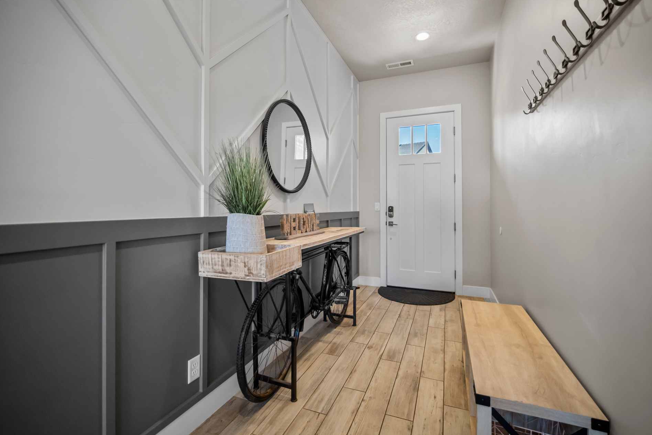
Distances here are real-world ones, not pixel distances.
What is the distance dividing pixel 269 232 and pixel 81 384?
3.96 ft

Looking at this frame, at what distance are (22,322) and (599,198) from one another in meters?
1.74

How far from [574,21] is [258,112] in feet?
5.19

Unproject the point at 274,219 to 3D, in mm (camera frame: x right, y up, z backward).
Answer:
(-347, -9, -2046)

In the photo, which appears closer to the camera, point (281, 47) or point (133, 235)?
point (133, 235)

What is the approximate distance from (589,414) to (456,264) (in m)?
2.92

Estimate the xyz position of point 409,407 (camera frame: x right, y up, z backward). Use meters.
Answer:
(0.44, -0.99, -1.56)

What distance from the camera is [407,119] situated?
385 cm

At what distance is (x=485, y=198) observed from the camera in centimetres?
352

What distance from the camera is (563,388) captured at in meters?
0.98

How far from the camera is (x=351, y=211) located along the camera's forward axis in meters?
3.82

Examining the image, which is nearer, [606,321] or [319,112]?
[606,321]

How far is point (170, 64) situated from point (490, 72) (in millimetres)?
3528

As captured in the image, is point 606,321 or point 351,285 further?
point 351,285

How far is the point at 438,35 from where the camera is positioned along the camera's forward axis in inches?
117

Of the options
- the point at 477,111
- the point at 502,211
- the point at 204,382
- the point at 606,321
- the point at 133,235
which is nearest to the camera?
the point at 606,321

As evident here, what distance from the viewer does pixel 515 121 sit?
2.13 m

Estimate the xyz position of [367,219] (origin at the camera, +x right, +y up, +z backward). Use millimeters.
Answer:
(578, -23, -4074)

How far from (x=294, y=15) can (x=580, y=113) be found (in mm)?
2170

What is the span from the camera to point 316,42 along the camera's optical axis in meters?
2.81

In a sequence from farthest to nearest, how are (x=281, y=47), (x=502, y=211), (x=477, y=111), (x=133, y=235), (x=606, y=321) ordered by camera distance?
1. (x=477, y=111)
2. (x=502, y=211)
3. (x=281, y=47)
4. (x=133, y=235)
5. (x=606, y=321)

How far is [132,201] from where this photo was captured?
1149 millimetres

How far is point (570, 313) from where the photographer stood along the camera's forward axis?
1.14m
